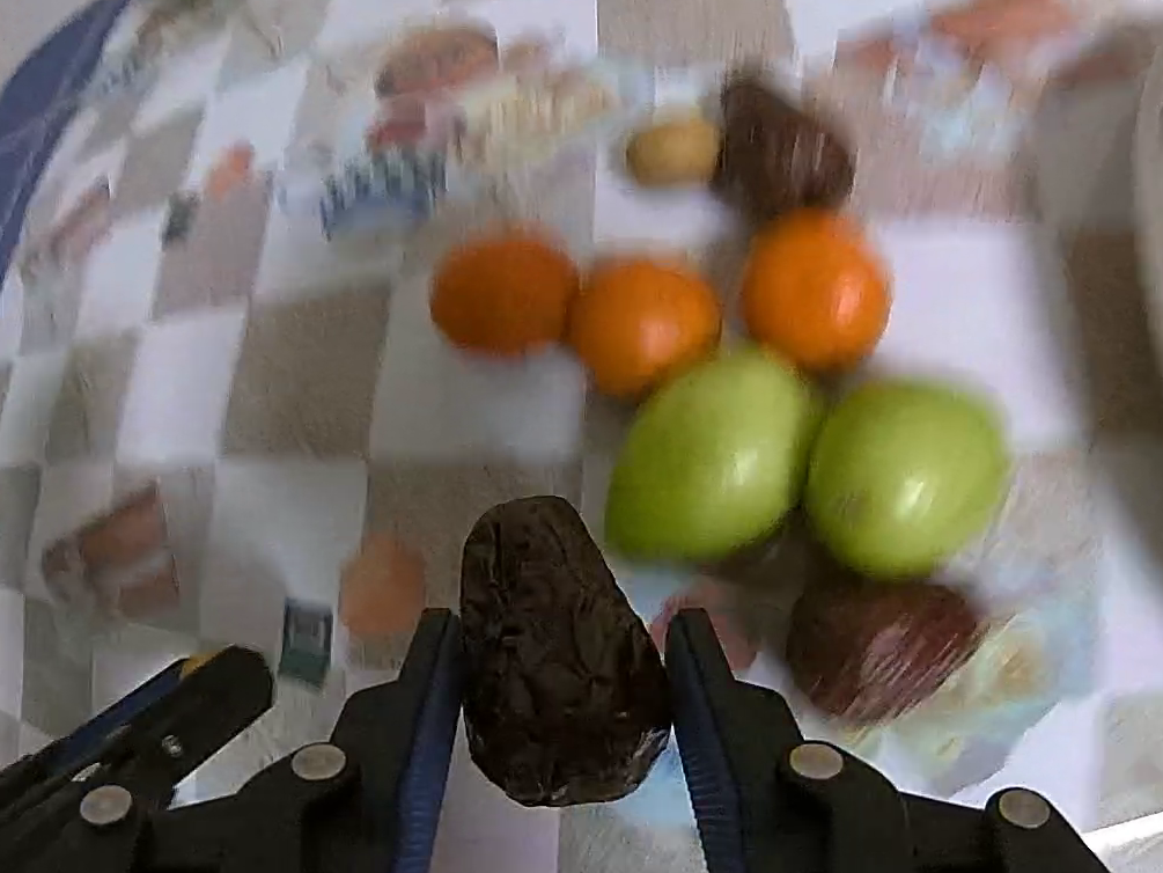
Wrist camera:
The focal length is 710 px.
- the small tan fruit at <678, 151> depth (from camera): 17 cm
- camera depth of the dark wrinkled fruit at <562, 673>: 10 cm
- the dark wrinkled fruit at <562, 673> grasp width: 3 cm
